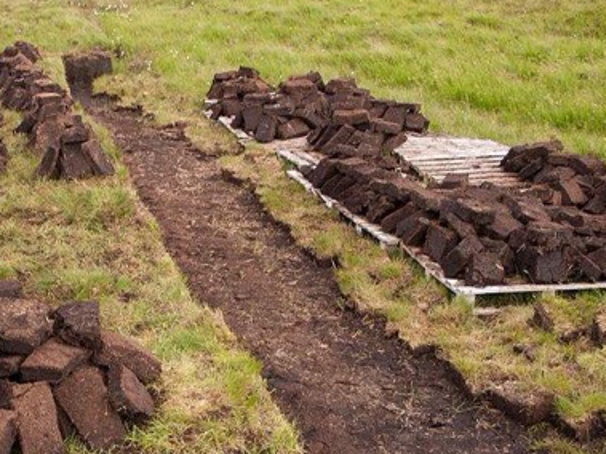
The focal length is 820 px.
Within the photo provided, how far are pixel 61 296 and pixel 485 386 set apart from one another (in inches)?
146

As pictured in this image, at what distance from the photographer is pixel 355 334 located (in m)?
7.37

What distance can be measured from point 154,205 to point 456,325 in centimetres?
432

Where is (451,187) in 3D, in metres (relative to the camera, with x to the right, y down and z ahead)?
(1.68, -0.43, 9.83)

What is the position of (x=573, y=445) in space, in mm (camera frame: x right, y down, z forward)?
(1845, 1516, 5851)

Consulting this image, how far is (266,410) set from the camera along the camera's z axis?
5.77 metres

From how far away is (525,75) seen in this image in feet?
50.4

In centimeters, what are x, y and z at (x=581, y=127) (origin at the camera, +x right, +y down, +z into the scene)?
(414, -148, 1320)

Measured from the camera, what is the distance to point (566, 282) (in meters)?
8.02

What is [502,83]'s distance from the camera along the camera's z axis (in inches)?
585

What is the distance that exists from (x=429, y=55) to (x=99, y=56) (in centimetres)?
662

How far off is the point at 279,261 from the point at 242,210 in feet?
5.11

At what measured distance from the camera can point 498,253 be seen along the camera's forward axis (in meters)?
8.08

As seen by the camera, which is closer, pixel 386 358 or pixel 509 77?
pixel 386 358

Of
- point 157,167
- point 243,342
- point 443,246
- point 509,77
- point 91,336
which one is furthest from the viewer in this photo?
point 509,77

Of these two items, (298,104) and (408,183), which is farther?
(298,104)

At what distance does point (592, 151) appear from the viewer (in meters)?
12.0

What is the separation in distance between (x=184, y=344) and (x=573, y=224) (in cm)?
434

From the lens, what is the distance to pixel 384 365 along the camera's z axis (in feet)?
22.6

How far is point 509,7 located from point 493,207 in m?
12.6

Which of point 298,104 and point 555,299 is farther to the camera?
point 298,104

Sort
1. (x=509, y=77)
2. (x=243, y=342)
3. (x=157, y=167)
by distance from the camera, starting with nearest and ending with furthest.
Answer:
(x=243, y=342)
(x=157, y=167)
(x=509, y=77)

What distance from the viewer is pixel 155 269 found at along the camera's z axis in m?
7.95
